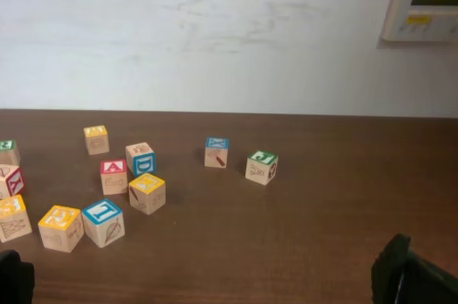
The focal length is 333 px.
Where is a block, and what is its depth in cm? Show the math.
Pixel: (114, 175)
Edges: (112, 161), (115, 194)
Span in the image = sqrt((115 - 112)^2 + (194 - 161)^2) = 33 px
True span ≈ 4.2 cm
Depth = focal length * true span / span in the image = 333 * 4.2 / 33 = 42.4 cm
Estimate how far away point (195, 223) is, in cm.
36.3
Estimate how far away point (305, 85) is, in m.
0.617
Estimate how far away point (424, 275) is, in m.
0.074
